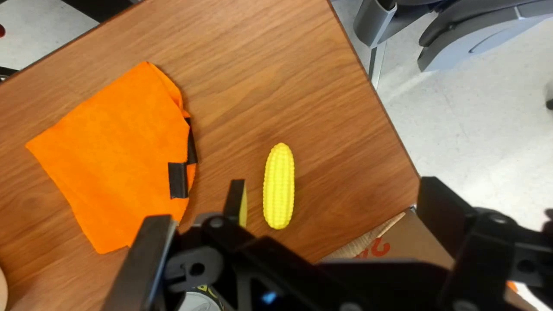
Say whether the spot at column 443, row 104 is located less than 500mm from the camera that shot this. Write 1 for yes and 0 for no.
0
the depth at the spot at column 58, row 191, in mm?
343mm
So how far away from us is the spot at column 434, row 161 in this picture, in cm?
111.9cm
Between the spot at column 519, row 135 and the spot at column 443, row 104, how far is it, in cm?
30.7cm
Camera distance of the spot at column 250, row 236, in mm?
106mm
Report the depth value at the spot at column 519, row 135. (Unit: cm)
111.8cm
